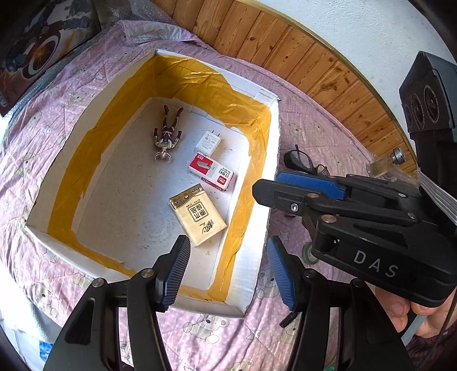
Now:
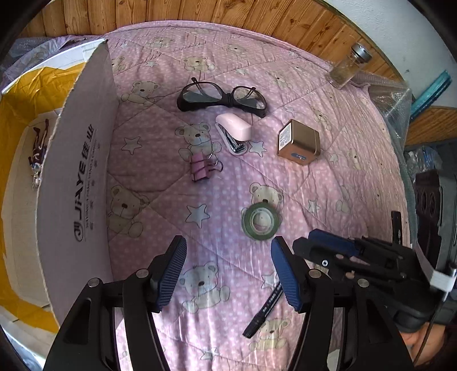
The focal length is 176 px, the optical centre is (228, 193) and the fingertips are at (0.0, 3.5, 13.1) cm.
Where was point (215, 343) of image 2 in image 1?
[261, 326]
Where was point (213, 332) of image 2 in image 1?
[264, 317]
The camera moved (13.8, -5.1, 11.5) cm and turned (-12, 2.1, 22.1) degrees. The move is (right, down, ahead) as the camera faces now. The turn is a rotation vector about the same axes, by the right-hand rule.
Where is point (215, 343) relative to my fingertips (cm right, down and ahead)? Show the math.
Same point in image 1: (261, 326)
Lens distortion: too large to triangulate
Estimated depth ≈ 16.4 cm
Right of the camera ≈ -1.6 cm
Down from the camera ≈ 19.4 cm
From the fingertips = (right, down, depth) - fingertips = (-1.6, 19.4, 16.4) - (0.0, 3.5, 13.1) = (-1.6, 15.9, 3.3) cm
Would closing now pinch that exact spot? no
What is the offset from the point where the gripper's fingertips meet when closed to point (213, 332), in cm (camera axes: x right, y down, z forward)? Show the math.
Same point in image 1: (264, 317)
Lens distortion: too large to triangulate
Estimated depth ≈ 16.9 cm
Right of the camera ≈ -1.9 cm
Down from the camera ≈ 17.5 cm
From the fingertips = (right, down, depth) - fingertips = (-1.9, 17.5, 16.9) - (0.0, 3.5, 13.1) = (-1.9, 14.0, 3.8) cm
Would closing now pinch that exact spot? no
